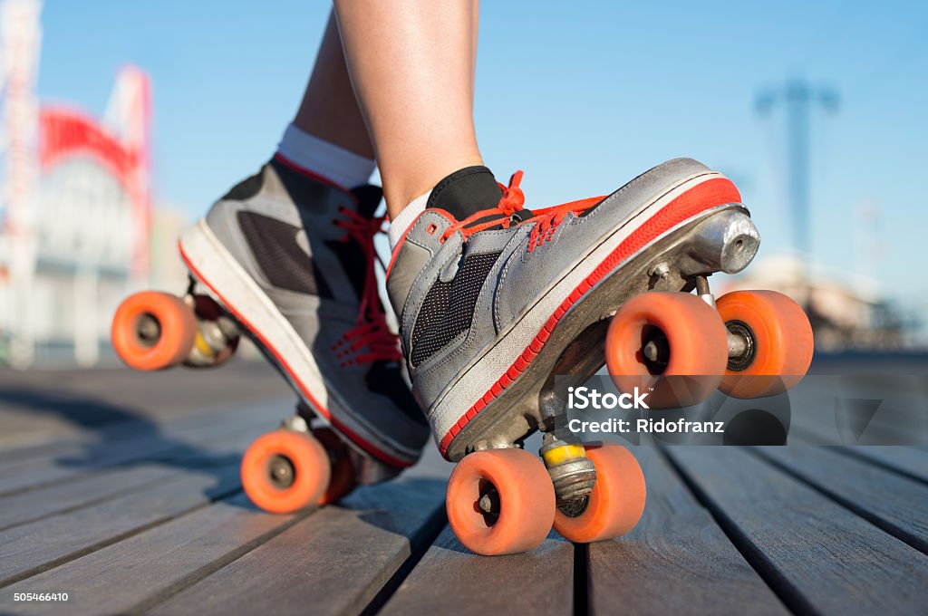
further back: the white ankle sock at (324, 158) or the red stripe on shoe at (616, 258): The white ankle sock.
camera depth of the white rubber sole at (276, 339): 94.0 cm.
